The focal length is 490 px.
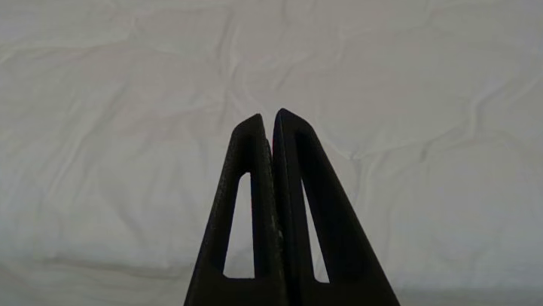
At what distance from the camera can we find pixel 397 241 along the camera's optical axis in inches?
18.13

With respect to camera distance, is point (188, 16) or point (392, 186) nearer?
point (392, 186)

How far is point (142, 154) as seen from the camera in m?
0.48

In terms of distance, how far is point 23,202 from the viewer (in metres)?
0.44

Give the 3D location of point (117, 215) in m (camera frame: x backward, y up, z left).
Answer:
(-0.438, -0.058, 0.143)

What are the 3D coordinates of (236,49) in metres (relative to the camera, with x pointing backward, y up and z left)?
(-0.663, 0.141, 0.050)

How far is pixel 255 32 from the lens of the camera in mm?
703

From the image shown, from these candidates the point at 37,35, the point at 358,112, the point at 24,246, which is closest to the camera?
the point at 24,246

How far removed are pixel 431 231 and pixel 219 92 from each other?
0.28 metres

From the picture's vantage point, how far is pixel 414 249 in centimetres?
45.8

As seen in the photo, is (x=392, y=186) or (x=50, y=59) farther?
(x=50, y=59)

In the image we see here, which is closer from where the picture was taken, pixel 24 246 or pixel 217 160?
pixel 24 246

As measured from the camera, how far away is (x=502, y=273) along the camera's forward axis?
0.46m

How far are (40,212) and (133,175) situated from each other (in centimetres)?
9.2

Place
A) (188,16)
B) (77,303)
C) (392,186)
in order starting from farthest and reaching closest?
(188,16)
(392,186)
(77,303)

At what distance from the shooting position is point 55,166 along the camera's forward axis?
46.2 cm

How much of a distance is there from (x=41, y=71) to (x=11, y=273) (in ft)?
0.84

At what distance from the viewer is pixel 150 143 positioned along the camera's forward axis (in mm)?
498

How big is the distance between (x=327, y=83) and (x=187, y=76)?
0.580ft

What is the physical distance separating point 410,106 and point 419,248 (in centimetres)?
20.7

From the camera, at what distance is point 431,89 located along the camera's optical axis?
64.0 cm

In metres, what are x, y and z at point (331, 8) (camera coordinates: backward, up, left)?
(-0.797, 0.233, -0.094)

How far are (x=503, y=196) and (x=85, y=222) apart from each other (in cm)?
40.9
